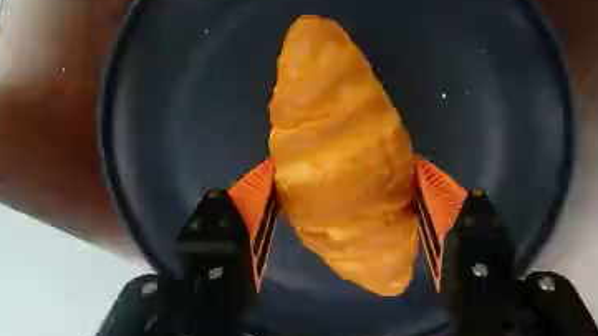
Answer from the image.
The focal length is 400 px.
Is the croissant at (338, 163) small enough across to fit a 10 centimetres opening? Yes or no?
yes
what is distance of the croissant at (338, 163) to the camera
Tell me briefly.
Depth: 16.2 centimetres.
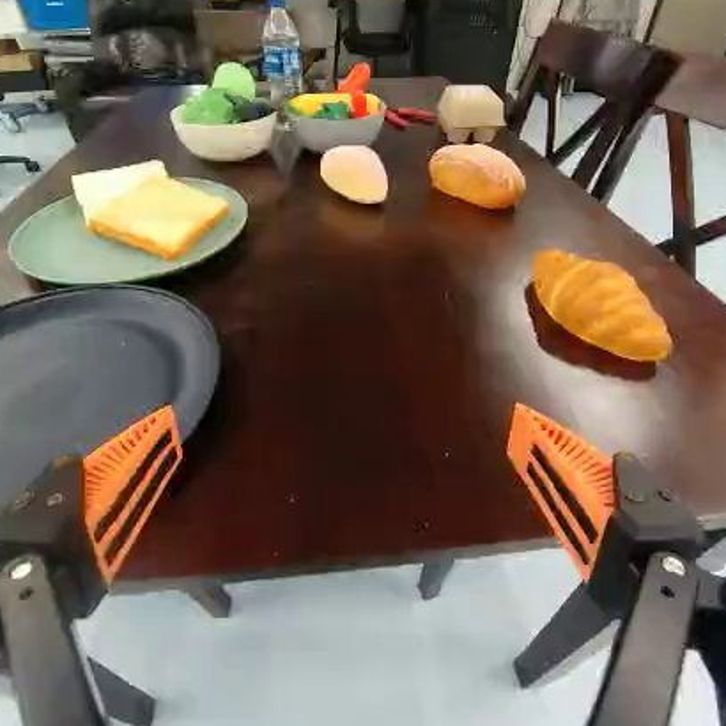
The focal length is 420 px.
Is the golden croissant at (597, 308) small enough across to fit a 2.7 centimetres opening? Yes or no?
no
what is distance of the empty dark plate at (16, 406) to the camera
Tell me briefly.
Depth: 29.3 centimetres.
